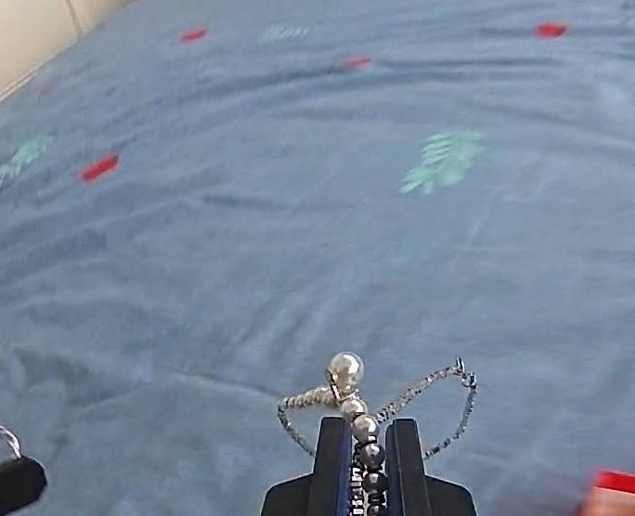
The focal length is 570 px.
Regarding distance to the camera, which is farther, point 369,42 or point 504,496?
point 369,42

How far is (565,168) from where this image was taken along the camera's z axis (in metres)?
0.429

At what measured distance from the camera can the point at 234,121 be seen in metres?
0.580

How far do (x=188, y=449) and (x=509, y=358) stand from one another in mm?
189

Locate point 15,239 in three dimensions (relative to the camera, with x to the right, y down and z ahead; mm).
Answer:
(-295, -21, 503)

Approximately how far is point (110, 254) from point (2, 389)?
0.467 ft

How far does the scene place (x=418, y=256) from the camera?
383mm

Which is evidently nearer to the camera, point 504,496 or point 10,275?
point 504,496

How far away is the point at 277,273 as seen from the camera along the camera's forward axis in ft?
1.294

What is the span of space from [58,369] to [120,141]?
31.2 cm

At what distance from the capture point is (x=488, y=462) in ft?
0.864

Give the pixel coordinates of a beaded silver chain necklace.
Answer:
[361,452]

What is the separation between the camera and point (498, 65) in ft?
1.918

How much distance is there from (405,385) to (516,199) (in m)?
0.185

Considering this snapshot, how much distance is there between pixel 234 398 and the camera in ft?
1.065

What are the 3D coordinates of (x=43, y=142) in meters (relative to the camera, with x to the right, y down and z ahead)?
(-0.360, -0.153, 0.679)

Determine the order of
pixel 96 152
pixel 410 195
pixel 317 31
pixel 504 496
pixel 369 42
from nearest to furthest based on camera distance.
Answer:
1. pixel 504 496
2. pixel 410 195
3. pixel 96 152
4. pixel 369 42
5. pixel 317 31

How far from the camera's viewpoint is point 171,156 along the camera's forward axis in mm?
553
